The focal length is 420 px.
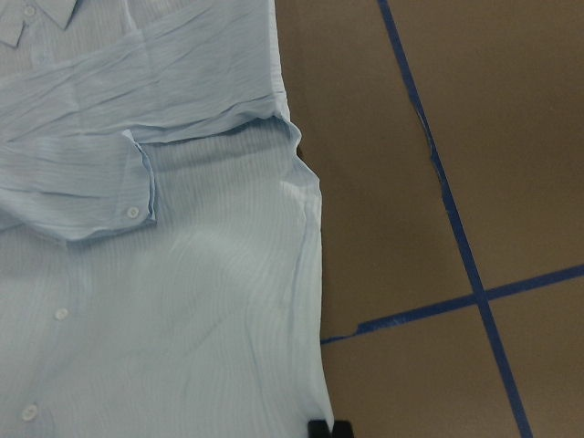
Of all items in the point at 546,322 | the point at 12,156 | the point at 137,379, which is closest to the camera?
the point at 546,322

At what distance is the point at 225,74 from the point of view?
0.46 meters

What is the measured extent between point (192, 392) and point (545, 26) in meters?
0.50

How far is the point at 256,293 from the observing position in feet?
1.31

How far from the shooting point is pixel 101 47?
0.49 metres

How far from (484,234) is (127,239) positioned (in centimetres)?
36.2

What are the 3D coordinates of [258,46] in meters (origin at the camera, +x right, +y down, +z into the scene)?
(-0.038, -0.188, 0.462)

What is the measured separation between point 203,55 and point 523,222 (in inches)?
14.77

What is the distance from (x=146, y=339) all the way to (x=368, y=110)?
12.73 inches

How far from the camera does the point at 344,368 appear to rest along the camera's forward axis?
401 mm

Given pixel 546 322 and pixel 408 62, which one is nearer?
pixel 546 322

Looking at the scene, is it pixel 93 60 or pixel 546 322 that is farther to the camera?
pixel 93 60

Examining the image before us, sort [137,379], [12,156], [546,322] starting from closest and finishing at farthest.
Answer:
1. [546,322]
2. [137,379]
3. [12,156]

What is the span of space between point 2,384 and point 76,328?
102 millimetres

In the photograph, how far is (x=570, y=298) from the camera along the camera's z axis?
1.261 feet

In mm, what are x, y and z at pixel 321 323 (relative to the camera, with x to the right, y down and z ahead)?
(28, 103, 410)

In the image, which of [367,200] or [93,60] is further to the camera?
[93,60]

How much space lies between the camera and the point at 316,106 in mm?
444

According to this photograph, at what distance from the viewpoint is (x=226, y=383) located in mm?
379

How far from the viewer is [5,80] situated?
49.5cm

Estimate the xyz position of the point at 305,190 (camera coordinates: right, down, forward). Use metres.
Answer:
(0.012, -0.028, 0.429)

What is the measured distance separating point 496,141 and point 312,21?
23.1 centimetres

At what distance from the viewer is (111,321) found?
433 mm
